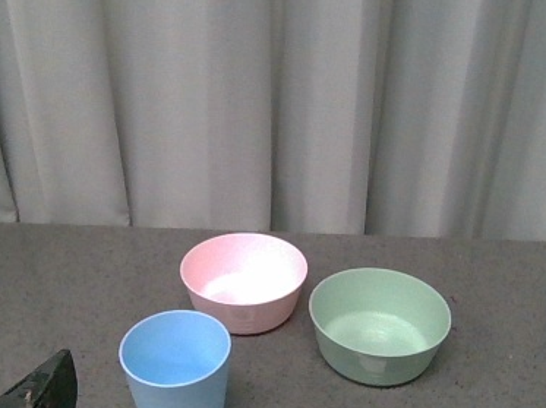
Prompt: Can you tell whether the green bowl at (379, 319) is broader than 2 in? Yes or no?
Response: Yes.

